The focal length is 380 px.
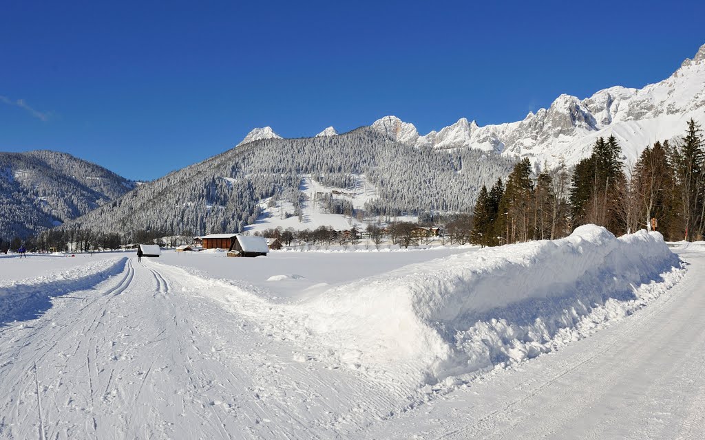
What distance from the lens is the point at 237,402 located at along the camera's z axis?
5.07 metres

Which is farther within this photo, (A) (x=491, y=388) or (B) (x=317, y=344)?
(B) (x=317, y=344)

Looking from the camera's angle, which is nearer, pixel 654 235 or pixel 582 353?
pixel 582 353

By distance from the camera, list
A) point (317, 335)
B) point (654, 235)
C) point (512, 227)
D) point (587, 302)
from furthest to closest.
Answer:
point (512, 227)
point (654, 235)
point (587, 302)
point (317, 335)

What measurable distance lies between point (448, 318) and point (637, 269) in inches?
436

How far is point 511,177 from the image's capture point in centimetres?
5422

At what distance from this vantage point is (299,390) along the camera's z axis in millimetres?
5527

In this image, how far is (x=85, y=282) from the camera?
20.9 meters

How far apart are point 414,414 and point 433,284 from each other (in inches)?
118

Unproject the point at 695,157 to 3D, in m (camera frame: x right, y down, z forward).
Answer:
(37.92, -6.96, 42.16)

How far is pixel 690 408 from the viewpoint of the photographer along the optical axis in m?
4.74

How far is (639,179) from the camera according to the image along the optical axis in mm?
38469

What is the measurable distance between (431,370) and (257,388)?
8.72 ft

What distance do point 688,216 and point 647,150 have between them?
848cm

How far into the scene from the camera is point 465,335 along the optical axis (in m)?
6.91

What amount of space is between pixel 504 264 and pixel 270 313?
6392mm

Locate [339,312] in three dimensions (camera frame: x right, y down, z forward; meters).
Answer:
(-0.29, 2.08, 8.59)

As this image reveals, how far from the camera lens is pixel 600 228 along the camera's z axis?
14328mm

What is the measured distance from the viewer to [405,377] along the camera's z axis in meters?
5.87

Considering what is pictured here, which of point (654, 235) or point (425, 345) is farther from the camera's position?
point (654, 235)

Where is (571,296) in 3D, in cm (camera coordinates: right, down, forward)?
(572, 200, 995)

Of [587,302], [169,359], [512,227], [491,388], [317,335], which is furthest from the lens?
[512,227]

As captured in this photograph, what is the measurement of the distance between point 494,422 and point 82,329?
9354 mm
